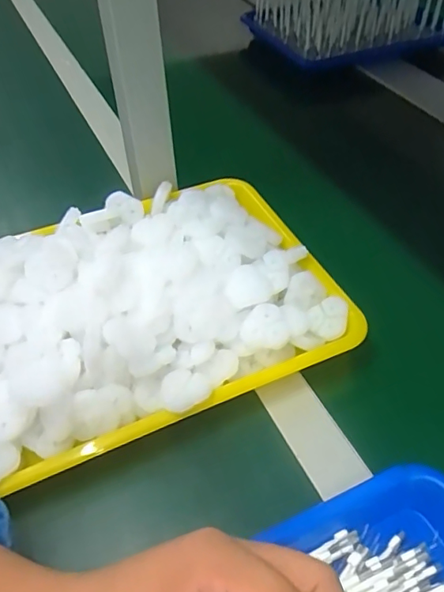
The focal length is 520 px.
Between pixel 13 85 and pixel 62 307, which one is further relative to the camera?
pixel 13 85

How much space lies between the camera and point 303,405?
39.6 centimetres

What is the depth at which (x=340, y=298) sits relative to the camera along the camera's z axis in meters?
0.425

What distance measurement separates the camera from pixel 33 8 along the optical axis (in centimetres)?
75.5

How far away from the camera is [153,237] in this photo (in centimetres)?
44.6

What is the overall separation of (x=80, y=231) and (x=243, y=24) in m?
0.670

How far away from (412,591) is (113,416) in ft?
0.703

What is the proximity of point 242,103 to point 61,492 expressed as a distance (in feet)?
2.587

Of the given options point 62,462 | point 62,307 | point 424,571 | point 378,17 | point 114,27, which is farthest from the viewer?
point 378,17

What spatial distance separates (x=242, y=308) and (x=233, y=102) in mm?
651

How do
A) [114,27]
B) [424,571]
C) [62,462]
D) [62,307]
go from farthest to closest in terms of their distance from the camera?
1. [114,27]
2. [62,307]
3. [62,462]
4. [424,571]

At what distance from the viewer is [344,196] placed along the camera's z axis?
3.393 feet

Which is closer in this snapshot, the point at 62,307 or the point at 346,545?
the point at 346,545

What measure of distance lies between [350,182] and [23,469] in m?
0.842

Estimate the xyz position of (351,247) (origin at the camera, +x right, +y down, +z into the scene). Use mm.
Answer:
(274, -103, 1091)

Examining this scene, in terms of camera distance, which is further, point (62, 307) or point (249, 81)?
point (249, 81)

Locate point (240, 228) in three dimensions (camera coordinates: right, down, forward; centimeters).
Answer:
(1.7, -6.1, 46.0)

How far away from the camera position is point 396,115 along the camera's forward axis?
2.810ft

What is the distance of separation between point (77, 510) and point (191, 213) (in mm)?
254

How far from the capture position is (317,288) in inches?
17.15

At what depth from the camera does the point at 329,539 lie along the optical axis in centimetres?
31.5

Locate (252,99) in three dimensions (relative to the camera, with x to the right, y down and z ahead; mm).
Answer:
(56, -360, 944)

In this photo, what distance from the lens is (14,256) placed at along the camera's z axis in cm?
41.1
